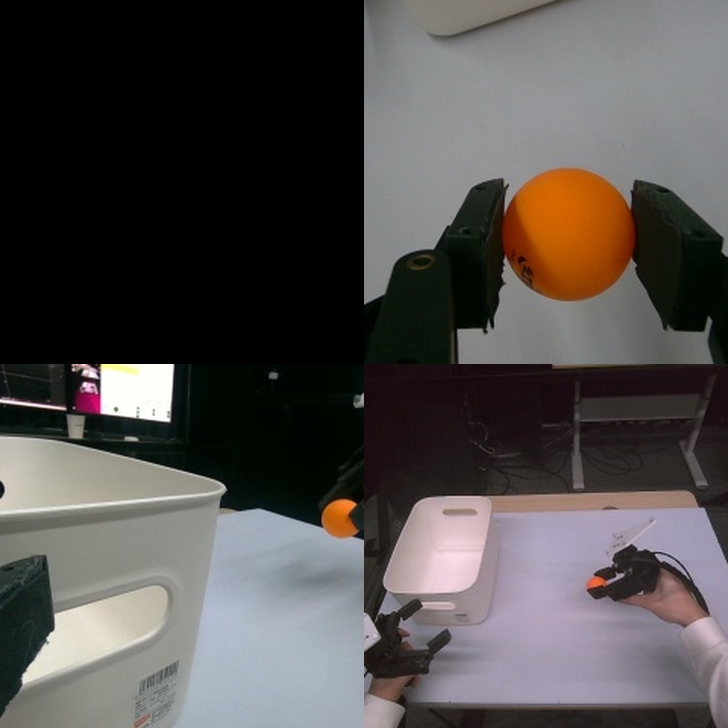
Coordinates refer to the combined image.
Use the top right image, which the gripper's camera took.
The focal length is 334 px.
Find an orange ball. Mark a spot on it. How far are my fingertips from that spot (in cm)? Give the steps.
Where the fingertips would meet: pixel (561, 199), depth: about 11.2 cm
Orange ball: pixel (568, 231), depth: about 7.3 cm
Ahead = object depth - fingertip depth = 7.3 - 11.2 = -3.9 cm
Right of the fingertips: about -0.2 cm
Down from the fingertips: about 0.5 cm
Total distance = sqrt(ahead^2 + right^2 + down^2) = sqrt((-3.9)^2 + (-0.2)^2 + 0.5^2) = 3.9 cm
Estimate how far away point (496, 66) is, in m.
0.280
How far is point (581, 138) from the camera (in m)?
0.239
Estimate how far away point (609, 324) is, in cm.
18.3
